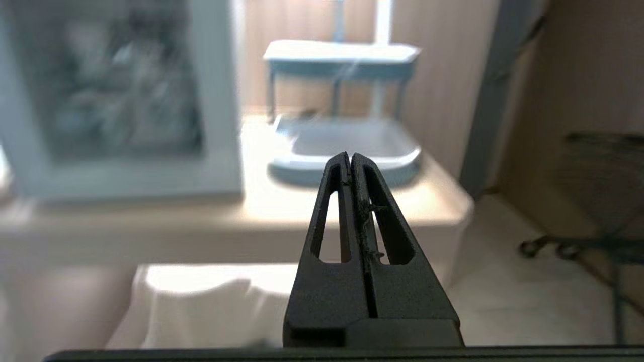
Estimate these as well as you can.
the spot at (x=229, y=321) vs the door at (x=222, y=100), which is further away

Probably the spot at (x=229, y=321).

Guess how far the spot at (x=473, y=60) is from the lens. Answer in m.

Estimated at 1.114 metres.

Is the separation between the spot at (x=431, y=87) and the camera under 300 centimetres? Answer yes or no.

yes

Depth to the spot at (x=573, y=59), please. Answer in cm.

I'd estimate 175.4 centimetres.

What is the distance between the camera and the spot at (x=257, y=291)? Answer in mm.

Depth: 752 millimetres.

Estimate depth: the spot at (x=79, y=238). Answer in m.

Maybe 0.529 metres.

